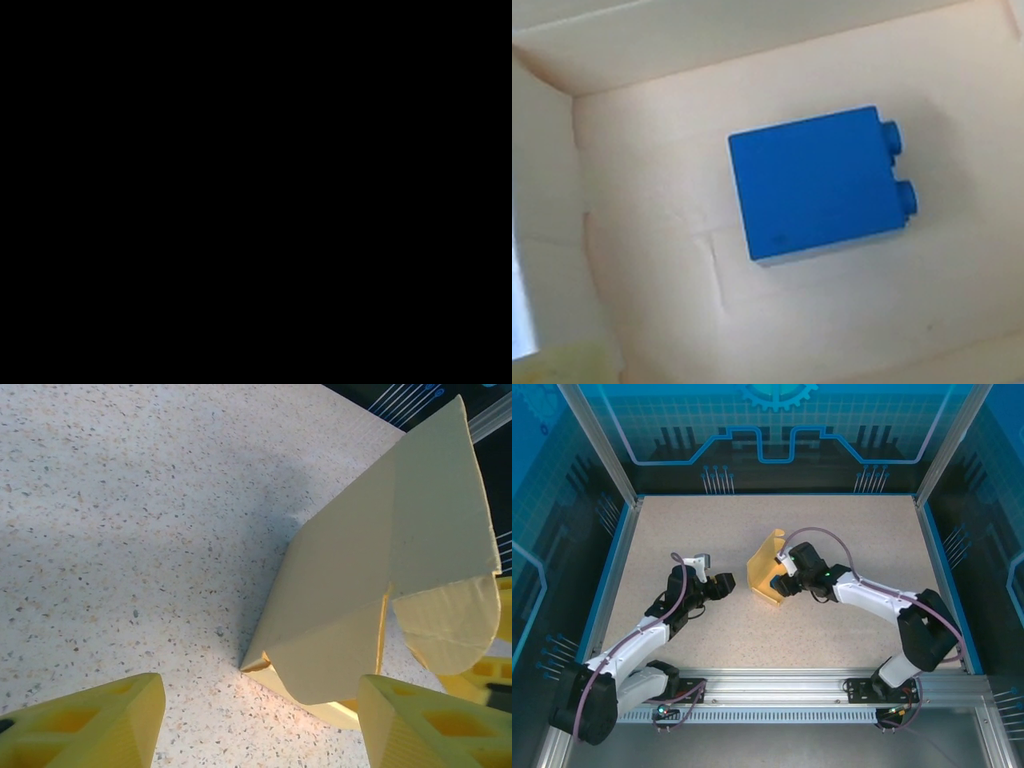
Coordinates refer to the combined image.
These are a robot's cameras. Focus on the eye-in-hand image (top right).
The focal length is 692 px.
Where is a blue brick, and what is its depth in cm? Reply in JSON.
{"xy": [820, 185], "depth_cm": 17.2}
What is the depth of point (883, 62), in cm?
21.3
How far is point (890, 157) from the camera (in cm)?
17.9
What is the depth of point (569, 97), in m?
0.208
